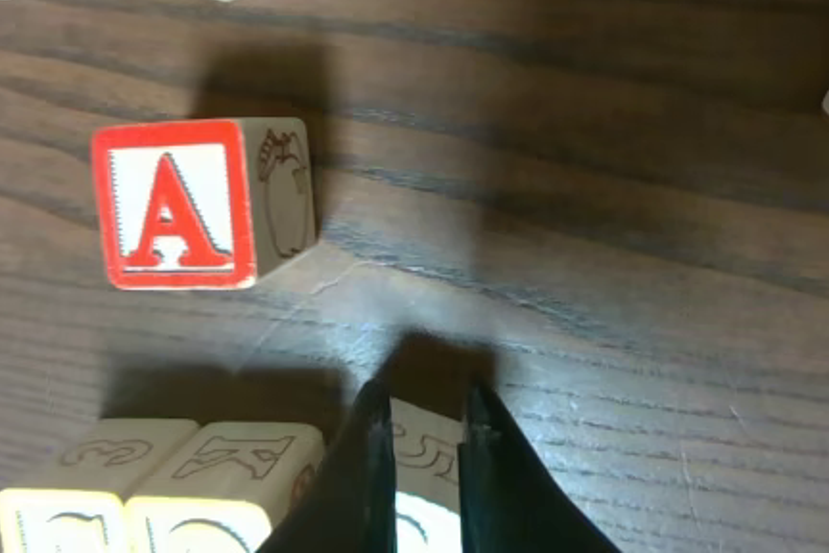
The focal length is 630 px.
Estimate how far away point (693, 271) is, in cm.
12.0
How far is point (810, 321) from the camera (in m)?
0.117
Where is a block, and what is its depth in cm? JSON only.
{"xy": [204, 181], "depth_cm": 10.6}
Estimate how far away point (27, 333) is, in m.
0.155
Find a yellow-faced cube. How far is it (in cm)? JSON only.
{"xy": [62, 505], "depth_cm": 12.2}
